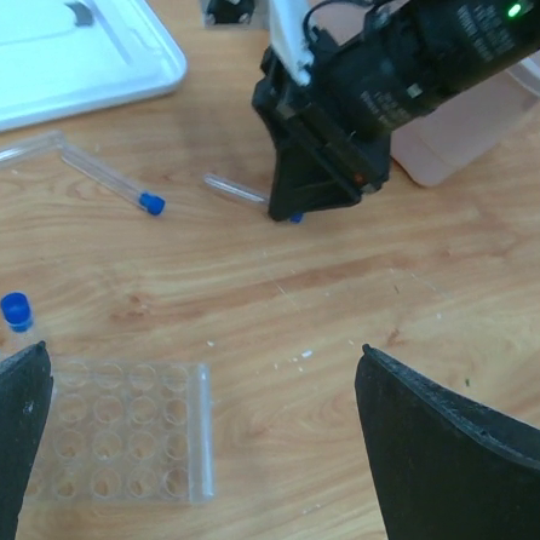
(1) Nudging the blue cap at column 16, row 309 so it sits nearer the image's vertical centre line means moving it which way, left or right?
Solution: right
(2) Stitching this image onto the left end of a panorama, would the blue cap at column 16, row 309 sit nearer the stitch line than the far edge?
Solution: no
